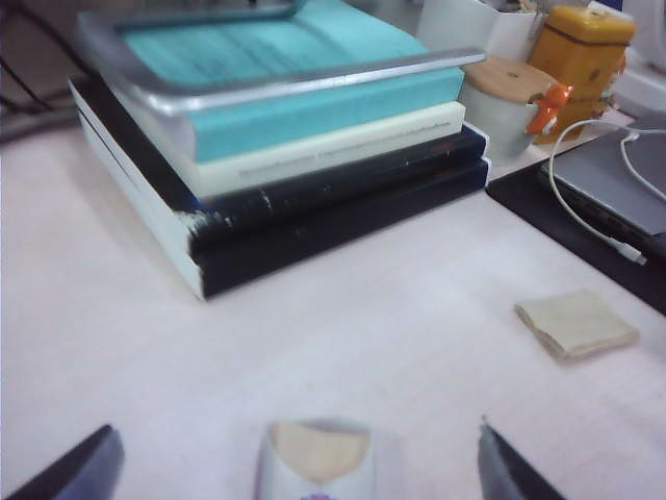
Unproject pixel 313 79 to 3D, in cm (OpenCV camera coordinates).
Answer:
(-1.9, -11.3, 31.3)

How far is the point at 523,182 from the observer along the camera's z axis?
45.5 centimetres

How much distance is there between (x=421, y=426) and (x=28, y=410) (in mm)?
197

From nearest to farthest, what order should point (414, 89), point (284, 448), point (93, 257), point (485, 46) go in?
1. point (284, 448)
2. point (93, 257)
3. point (414, 89)
4. point (485, 46)

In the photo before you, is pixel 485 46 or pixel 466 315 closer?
pixel 466 315

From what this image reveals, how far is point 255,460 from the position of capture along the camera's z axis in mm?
229

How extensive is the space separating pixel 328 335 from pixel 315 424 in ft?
0.190

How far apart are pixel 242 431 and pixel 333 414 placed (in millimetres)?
48

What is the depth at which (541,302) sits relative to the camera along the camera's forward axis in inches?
13.46

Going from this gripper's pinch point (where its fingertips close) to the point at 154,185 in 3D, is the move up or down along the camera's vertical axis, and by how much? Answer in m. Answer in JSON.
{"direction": "up", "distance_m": 0.078}

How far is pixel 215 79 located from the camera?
0.293m

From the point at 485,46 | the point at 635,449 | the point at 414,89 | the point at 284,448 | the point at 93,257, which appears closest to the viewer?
the point at 284,448

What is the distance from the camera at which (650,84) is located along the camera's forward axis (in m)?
0.631

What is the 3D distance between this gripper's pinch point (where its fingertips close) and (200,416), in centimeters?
16.5

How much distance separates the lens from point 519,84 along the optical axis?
0.437m

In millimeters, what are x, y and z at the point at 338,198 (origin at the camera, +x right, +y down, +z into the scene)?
(-2, -38, 342)

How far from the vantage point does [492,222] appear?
40.7cm

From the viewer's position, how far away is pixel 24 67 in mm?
377

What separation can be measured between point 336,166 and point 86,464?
0.931 feet

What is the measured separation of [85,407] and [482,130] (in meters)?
0.408

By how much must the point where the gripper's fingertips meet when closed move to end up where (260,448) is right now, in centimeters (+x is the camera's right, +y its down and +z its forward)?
(-3.1, 5.9, 13.9)

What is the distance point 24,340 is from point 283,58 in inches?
9.36

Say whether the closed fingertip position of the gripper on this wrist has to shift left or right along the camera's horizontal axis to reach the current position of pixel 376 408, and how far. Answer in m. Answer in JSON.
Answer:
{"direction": "right", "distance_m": 0.028}

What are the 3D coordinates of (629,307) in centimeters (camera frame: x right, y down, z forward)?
(21.5, 4.2, 35.5)

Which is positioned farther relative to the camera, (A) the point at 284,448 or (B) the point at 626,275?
(B) the point at 626,275

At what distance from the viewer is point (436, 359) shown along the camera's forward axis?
290mm

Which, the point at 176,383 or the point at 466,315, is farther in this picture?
the point at 466,315
